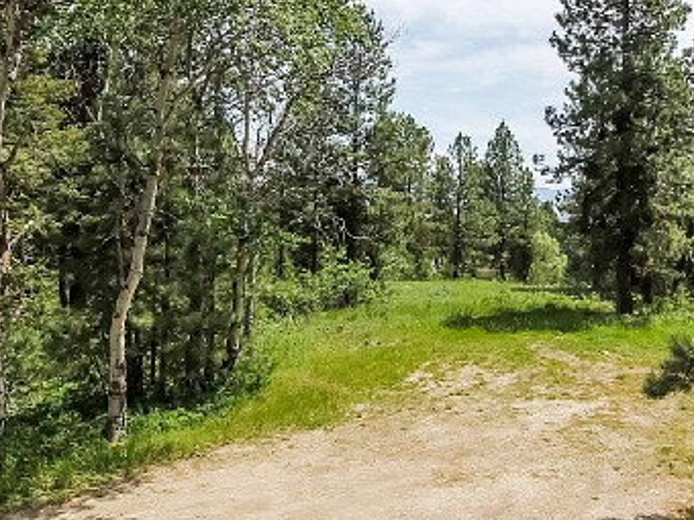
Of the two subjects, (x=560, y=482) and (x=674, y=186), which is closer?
(x=560, y=482)

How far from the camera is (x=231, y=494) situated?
13384 millimetres

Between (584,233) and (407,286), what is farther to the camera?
(407,286)

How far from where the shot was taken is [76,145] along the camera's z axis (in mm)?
18908

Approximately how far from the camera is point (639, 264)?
26.6 m

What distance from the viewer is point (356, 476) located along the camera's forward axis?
14138 mm

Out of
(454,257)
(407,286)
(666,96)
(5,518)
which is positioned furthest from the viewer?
(454,257)

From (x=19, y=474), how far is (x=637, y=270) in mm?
21248

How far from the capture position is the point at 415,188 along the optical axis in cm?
5975

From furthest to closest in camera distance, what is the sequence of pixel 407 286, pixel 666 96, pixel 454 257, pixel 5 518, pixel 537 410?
1. pixel 454 257
2. pixel 407 286
3. pixel 666 96
4. pixel 537 410
5. pixel 5 518

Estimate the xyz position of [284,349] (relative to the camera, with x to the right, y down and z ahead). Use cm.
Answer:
(-184, 272, 2329)

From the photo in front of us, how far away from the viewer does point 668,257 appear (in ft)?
86.6

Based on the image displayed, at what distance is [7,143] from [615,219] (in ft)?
66.1

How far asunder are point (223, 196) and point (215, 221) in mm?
979

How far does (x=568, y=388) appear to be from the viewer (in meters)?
19.1

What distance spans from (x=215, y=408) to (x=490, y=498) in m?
7.72

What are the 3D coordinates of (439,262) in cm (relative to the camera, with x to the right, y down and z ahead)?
(902, 13, 7039)

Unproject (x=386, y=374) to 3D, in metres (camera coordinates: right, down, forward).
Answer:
(1.15, 3.12, 20.64)

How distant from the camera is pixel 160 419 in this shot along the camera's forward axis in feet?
56.4

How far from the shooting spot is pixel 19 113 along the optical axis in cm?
1903

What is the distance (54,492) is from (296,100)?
10915 mm

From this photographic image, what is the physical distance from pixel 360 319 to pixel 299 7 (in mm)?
16941

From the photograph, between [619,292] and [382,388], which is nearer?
[382,388]
